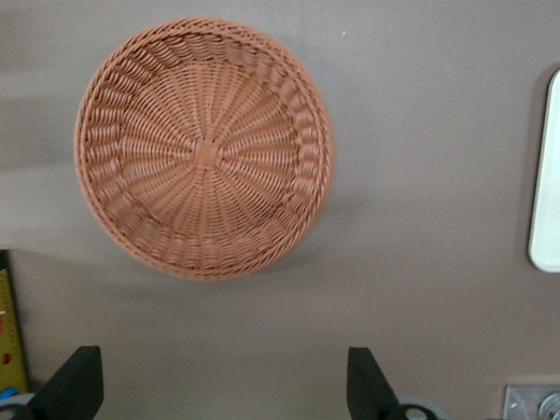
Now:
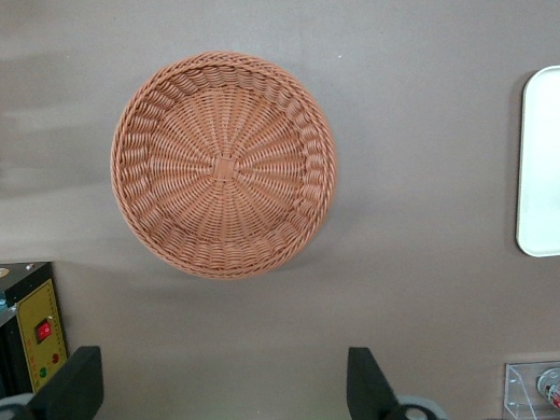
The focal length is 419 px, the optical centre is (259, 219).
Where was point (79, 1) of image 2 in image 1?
out of view
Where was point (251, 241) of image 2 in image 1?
[233, 238]
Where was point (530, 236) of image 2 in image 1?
[544, 247]
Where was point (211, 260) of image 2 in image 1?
[186, 257]
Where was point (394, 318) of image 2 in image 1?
[388, 330]
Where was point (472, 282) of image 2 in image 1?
[476, 295]
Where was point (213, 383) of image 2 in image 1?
[185, 392]
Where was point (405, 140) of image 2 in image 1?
[412, 133]
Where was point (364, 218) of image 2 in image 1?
[361, 218]
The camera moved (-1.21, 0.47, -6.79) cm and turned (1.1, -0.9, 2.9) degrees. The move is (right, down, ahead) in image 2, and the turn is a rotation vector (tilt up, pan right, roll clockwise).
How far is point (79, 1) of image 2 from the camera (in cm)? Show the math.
Same point in image 1: out of view, so can't triangulate
Estimated depth ≈ 54.7 cm
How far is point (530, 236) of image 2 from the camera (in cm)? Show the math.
Same point in image 1: (544, 247)
Lens distortion: small
Without the rotation = (544, 247) rotated by (-1.1, 0.9, -2.9) degrees = (555, 241)
Disparity in x = 555 - 530 = 25 px
Pixels from centre = 555 - 259 = 296 px
Depth = (focal length * move right - pixels from centre * move ahead) / disparity = (419 * (-1.21) - 296 * (-6.79)) / 25 = (-506.99 - (-2009.84)) / 25 = 1502.85 / 25 = 60.1 cm
